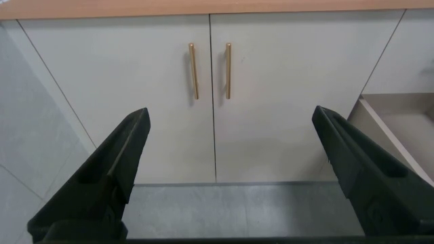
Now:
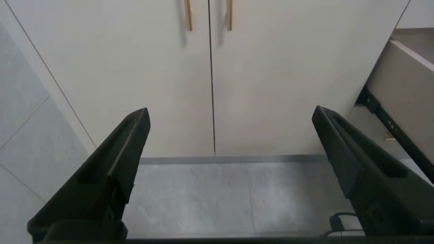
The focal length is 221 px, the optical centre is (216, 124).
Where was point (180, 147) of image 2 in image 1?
[185, 176]
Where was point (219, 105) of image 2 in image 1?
[219, 145]
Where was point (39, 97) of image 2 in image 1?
[70, 143]
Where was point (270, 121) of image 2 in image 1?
[263, 157]
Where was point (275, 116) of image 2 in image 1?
[267, 153]
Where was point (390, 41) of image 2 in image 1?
[359, 99]
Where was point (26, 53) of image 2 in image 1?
[61, 111]
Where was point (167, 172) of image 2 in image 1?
[173, 194]
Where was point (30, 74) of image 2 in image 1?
[64, 126]
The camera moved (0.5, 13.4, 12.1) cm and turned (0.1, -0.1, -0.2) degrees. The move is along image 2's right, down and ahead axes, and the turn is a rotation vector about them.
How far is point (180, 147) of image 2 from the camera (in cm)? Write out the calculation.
Same point in image 1: (185, 176)
Lens distortion: small
Without the rotation = (185, 176) rotated by (-0.1, 0.1, 0.2) degrees = (185, 176)
Shift in y = 176 - 147 = 29 px
Pixels from centre = 176 - 124 = 52 px
Depth = (focal length · move down - pixels from centre · move ahead) / shift = (221 · 13.4 - 52 · 12.1) / 29 = (2961.4 - 629.2) / 29 = 2332.2 / 29 = 80.4 cm
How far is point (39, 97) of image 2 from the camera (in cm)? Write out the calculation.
Same point in image 1: (70, 143)
Lens distortion: small
Without the rotation = (70, 143) rotated by (-0.1, 0.1, 0.2) degrees = (70, 143)
Shift in y = 143 - 97 = 46 px
Pixels from centre = 143 - 124 = 19 px
Depth = (focal length · move down - pixels from centre · move ahead) / shift = (221 · 13.4 - 19 · 12.1) / 46 = (2961.4 - 229.9) / 46 = 2731.5 / 46 = 59.4 cm
